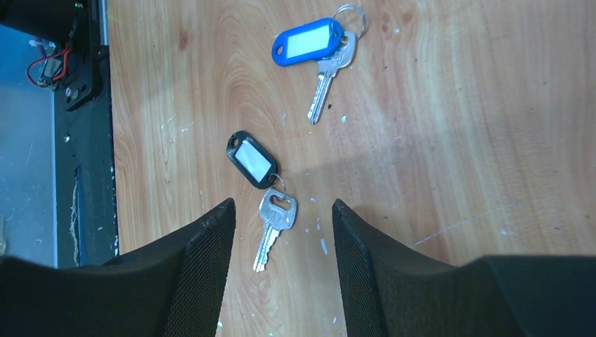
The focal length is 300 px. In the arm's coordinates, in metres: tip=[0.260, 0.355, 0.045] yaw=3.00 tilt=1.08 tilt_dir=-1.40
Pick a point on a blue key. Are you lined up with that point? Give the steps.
Blue key: at (307, 42)
Where the gripper would land, going straight down: (308, 206)
Gap right in the picture ≈ 0.004 m
Gap up in the picture ≈ 0.093 m
Picture right, in the arm's axes = (cos(yaw), sin(yaw)) = (cos(3.00), sin(3.00)) = (-0.990, 0.141)
Picture up, in the arm's axes = (-sin(yaw), cos(yaw)) = (-0.141, -0.990)
Move = gap right × picture right + gap up × picture up = 0.004 × (-0.990, 0.141) + 0.093 × (-0.141, -0.990) = (-0.017, -0.092) m
New position = tip + move = (0.260, 0.355) + (-0.017, -0.092) = (0.243, 0.263) m
Length of the move = √((-0.017)² + (-0.092)²) = 0.094 m
Lined up (within 0.02 m)? 0.094 ≥ 0.02, so no
